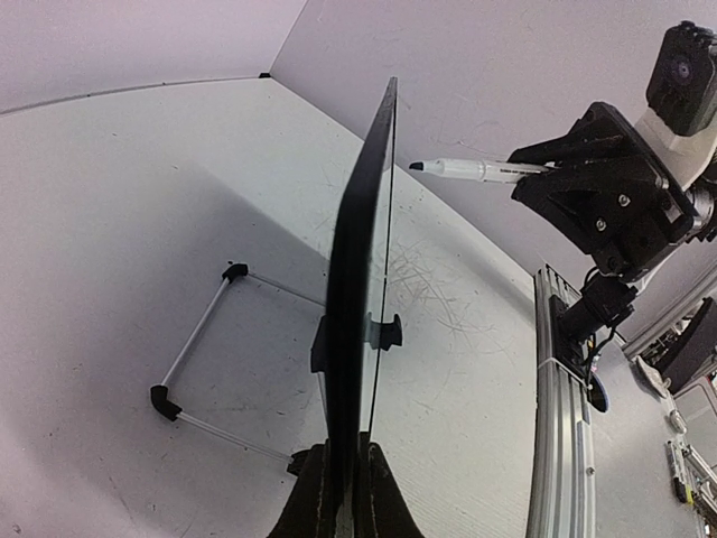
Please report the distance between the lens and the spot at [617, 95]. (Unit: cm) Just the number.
53.9
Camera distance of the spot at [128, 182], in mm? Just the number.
340
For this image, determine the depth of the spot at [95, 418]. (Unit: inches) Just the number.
7.3
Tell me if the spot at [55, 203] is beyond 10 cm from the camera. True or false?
True
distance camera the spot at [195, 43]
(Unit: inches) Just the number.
21.4
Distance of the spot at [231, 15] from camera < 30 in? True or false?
True
